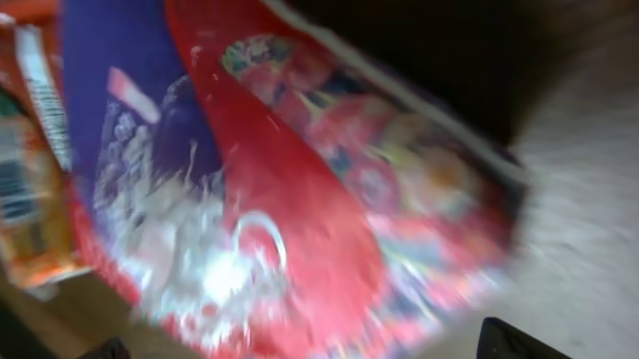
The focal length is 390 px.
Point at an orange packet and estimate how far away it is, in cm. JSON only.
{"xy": [18, 175], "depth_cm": 16.8}
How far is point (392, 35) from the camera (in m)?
0.103
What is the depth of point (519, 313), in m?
0.135
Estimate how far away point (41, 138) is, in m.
0.168
